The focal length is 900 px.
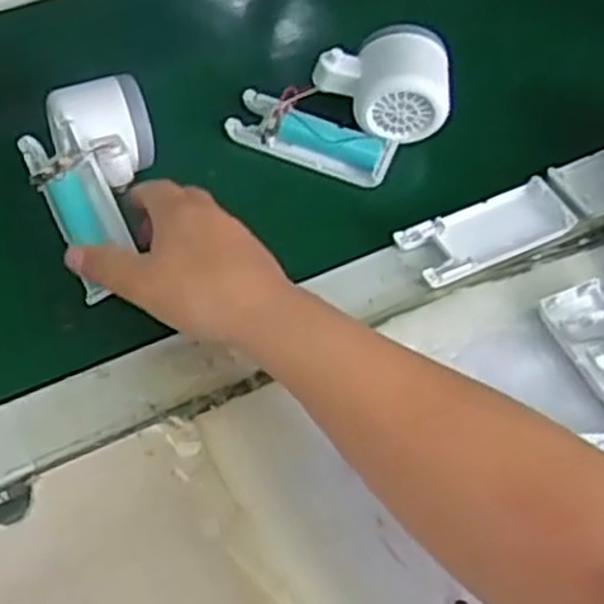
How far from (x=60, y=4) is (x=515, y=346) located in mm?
403

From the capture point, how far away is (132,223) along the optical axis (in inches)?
19.46

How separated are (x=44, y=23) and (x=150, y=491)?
0.383m

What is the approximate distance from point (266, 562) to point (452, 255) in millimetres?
209

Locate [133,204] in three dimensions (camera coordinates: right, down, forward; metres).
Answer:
(-0.095, -0.055, 0.494)

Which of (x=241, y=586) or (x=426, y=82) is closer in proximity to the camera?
(x=241, y=586)

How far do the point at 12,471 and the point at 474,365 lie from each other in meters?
0.251

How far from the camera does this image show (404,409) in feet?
1.210

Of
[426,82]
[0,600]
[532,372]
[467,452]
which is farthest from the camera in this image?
[426,82]

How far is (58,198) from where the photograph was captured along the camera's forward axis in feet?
1.617

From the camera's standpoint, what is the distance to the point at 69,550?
424mm

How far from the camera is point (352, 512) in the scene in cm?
43.7

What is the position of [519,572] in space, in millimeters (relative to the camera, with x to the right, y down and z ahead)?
(79, 100, 350)

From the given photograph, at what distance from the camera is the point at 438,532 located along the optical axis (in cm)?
37.3

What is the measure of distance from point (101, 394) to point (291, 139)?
211 millimetres

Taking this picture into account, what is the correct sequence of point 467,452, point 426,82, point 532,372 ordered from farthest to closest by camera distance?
point 426,82 → point 532,372 → point 467,452

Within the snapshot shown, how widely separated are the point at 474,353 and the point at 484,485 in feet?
0.535

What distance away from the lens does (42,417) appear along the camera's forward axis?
0.455m

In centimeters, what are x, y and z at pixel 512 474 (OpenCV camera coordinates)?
(7.5, 6.2, 34.2)

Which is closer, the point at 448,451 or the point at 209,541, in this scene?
the point at 448,451

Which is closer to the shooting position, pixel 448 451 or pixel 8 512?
pixel 448 451

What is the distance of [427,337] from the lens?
0.504m

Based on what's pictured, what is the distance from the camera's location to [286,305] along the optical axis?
40.6 centimetres
